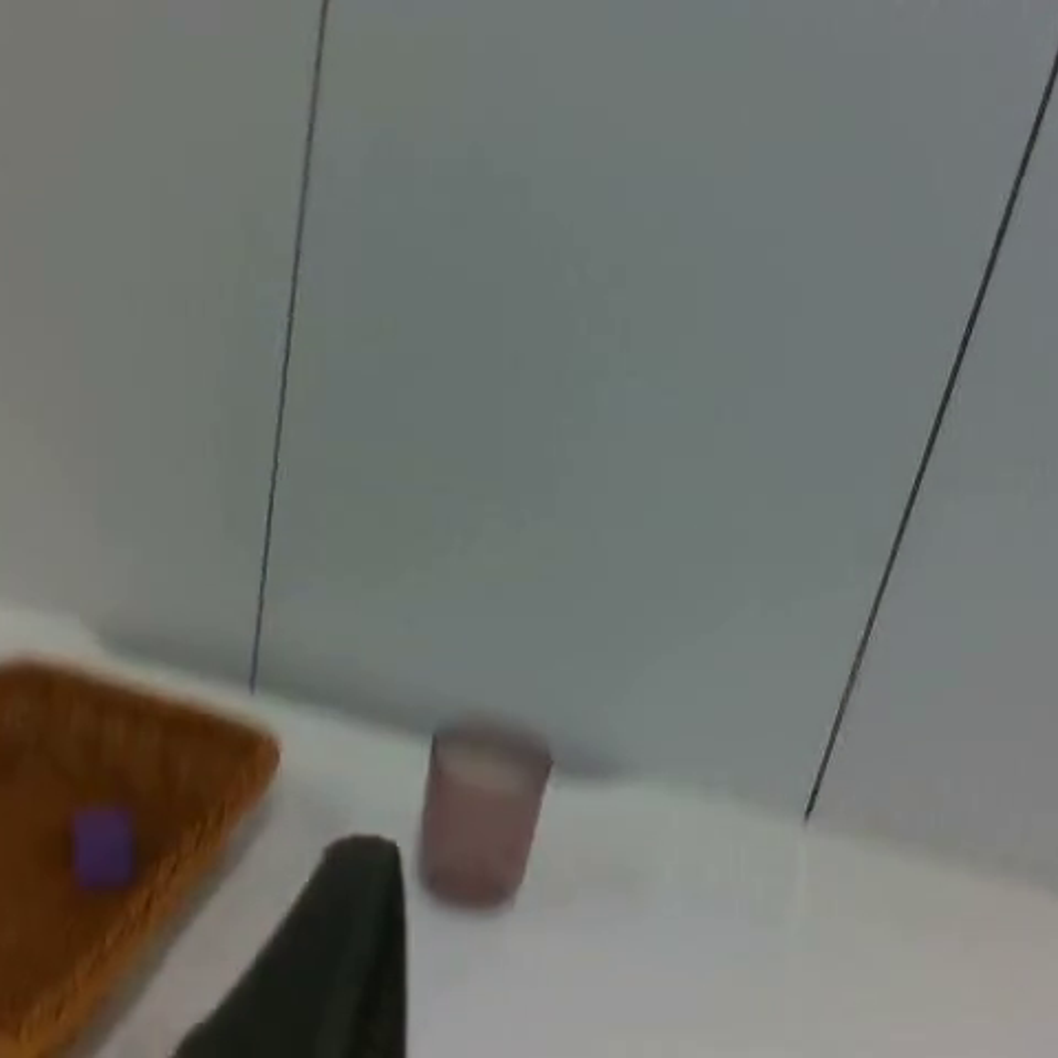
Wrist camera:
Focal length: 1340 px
gripper aperture needed for the translucent pink cup in inches? Answer in a sentence.
That'd be about 2.4 inches.
Please report the distance between the lens and the translucent pink cup. In inches, please. Answer in a sentence.
The depth is 30.9 inches.
Before I go further, how long is the translucent pink cup in inches? Tell me briefly.
Maybe 4.1 inches.
